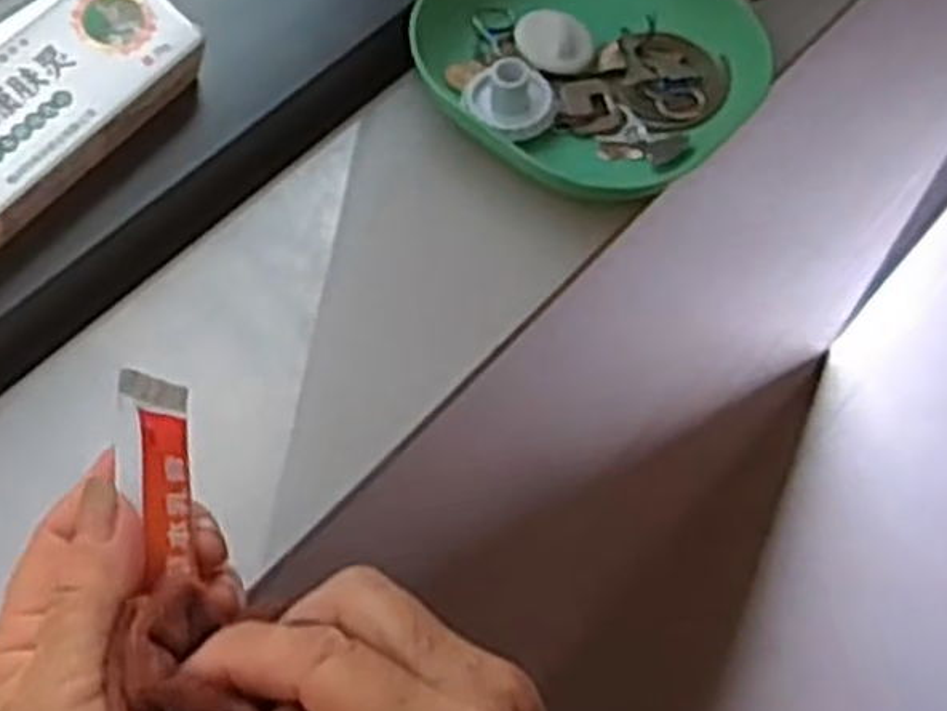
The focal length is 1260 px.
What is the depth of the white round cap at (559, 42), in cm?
50.3
